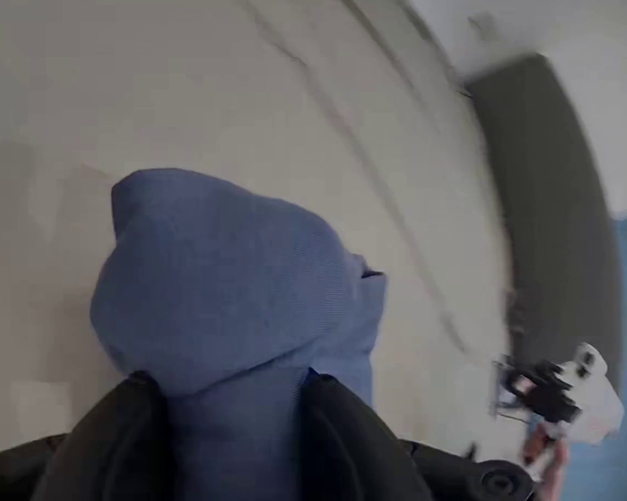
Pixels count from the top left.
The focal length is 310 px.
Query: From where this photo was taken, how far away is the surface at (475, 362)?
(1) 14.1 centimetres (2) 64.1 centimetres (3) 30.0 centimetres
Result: 2
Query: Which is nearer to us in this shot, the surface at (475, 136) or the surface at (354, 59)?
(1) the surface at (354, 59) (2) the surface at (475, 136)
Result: 1
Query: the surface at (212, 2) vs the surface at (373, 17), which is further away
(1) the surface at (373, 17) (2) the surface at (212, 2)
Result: 1
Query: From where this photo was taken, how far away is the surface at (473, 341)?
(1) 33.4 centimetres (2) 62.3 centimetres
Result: 2
